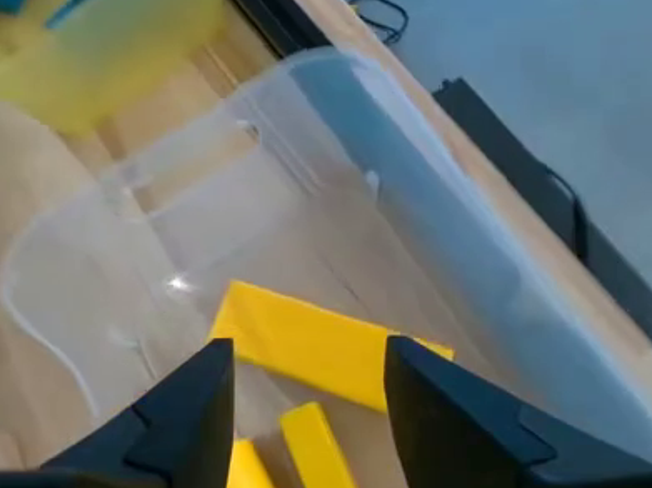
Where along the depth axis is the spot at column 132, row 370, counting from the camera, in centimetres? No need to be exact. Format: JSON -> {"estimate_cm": 23}
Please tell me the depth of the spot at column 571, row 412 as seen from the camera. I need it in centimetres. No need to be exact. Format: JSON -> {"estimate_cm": 21}
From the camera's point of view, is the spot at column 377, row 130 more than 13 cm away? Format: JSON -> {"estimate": true}
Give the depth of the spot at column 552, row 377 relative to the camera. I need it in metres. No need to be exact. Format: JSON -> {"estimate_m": 0.21}
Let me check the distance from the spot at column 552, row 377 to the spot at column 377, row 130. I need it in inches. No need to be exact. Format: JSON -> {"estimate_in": 5}
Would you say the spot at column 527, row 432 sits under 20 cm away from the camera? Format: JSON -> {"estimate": true}
